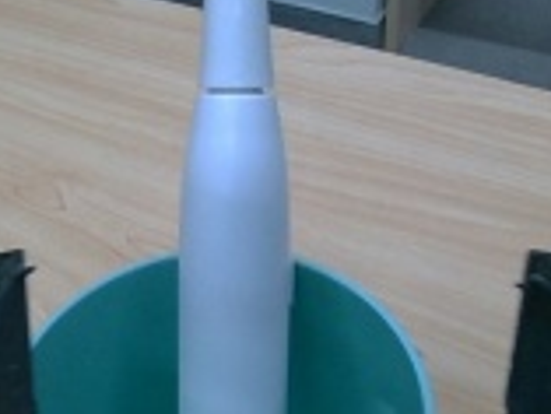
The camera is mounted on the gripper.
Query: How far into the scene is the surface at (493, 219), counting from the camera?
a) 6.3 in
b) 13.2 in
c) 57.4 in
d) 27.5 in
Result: b
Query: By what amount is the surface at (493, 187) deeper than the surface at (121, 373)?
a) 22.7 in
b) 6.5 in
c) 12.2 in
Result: b
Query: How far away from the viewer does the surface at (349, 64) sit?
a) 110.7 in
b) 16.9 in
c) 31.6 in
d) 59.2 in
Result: b
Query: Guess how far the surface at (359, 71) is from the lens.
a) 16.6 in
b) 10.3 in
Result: a
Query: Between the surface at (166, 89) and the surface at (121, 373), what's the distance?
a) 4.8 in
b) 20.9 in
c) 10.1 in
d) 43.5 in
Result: c
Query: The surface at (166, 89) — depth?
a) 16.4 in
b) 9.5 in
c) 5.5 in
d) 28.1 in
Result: a
